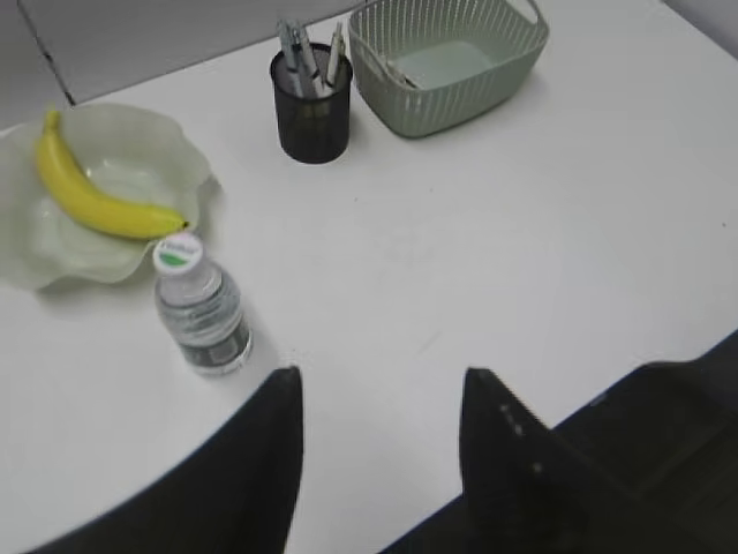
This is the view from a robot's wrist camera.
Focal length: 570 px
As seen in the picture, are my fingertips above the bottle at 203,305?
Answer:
No.
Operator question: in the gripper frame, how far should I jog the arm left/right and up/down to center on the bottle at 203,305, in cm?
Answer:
Left: 11.9 centimetres, down: 9.7 centimetres.
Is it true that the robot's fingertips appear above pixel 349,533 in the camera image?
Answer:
Yes.
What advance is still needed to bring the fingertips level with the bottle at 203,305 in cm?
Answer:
25.5 centimetres.
